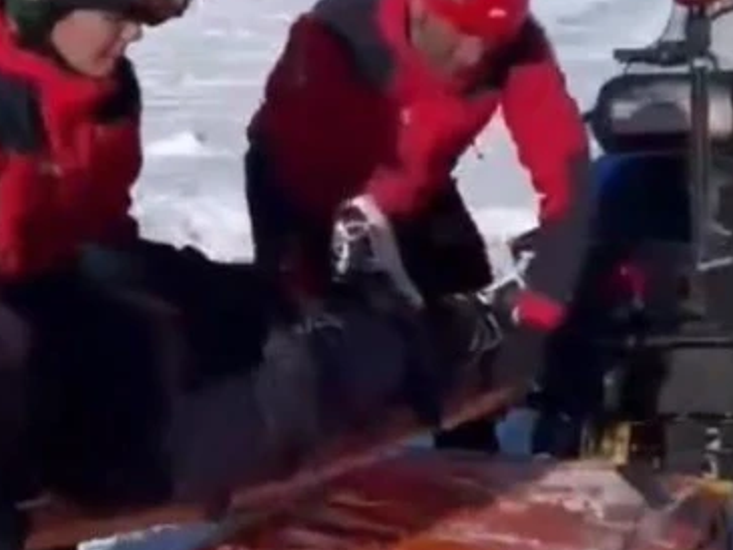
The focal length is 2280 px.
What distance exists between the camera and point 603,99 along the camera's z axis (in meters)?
6.57

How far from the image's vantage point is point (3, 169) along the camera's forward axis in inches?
180

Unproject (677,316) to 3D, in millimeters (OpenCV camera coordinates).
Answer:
(789, 105, 5817)

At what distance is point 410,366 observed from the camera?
5143 mm

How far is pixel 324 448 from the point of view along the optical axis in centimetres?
484

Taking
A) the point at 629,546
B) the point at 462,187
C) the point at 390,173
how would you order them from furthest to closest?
the point at 462,187
the point at 390,173
the point at 629,546

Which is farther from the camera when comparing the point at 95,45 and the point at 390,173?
the point at 390,173

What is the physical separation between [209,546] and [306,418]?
1.67 ft

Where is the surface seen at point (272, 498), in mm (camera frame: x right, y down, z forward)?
(-193, 459, 4651)

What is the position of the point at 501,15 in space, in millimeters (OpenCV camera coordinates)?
(305, -590, 5205)

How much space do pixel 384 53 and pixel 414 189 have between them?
1.34ft

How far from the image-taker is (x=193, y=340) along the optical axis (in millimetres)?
4756

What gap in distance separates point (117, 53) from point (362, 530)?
1.11 m

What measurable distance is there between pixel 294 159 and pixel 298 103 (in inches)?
6.3

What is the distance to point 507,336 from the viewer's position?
17.7 ft

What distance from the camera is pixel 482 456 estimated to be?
197 inches

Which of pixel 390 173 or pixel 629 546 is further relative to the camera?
pixel 390 173

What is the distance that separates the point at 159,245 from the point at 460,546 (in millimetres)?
1078

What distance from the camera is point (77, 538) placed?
432cm

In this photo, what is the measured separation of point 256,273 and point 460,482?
2.30ft

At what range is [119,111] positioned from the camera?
4.93m

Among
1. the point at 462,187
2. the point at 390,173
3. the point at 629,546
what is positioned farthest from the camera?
the point at 462,187
